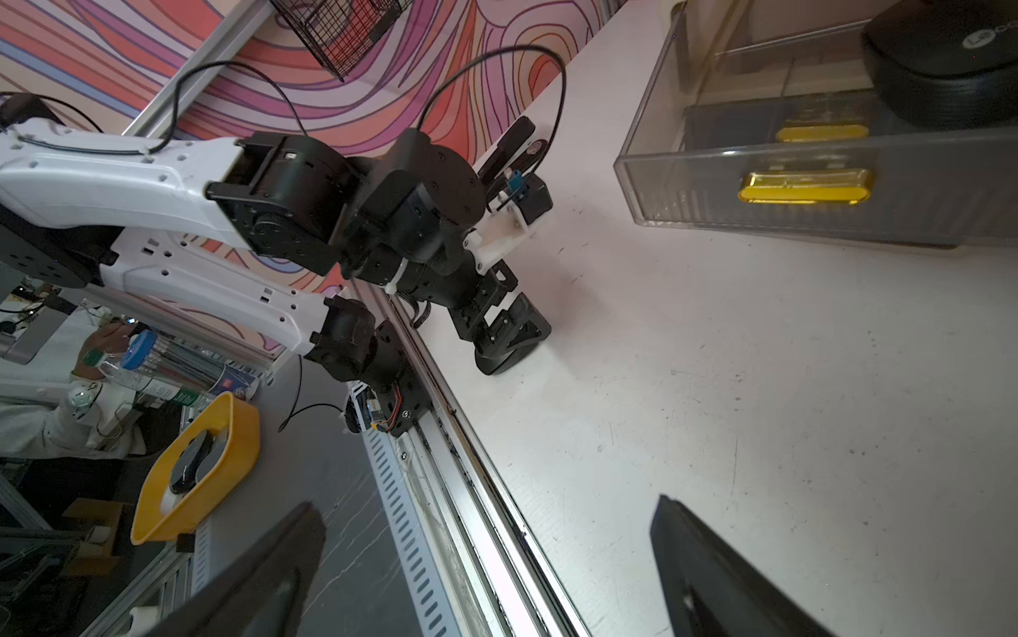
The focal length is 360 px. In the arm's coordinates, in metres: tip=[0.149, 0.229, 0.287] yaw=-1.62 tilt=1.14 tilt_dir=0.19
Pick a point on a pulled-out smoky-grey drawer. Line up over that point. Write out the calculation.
Pulled-out smoky-grey drawer: at (716, 187)
Spot straight below the gripper: (649, 568)
Offset right in the picture ≈ 0.104 m
Offset up in the picture ≈ 0.165 m
Picture right, in the arm's axes = (cos(yaw), sin(yaw)) = (cos(-1.62), sin(-1.62)) = (-0.049, -0.999)
Picture up, in the arm's axes = (-sin(yaw), cos(yaw)) = (0.999, -0.049)
Move = offset right · picture right + offset up · picture up = 0.104 · (-0.049, -0.999) + 0.165 · (0.999, -0.049) = (0.160, -0.112) m
Target = tip + move = (0.149, 0.229) + (0.160, -0.112) = (0.309, 0.117) m
Length of the move = √(0.160² + (-0.112)²) = 0.195 m
Lined up before the move (within 0.02 m)? 0.195 ≥ 0.02, so no
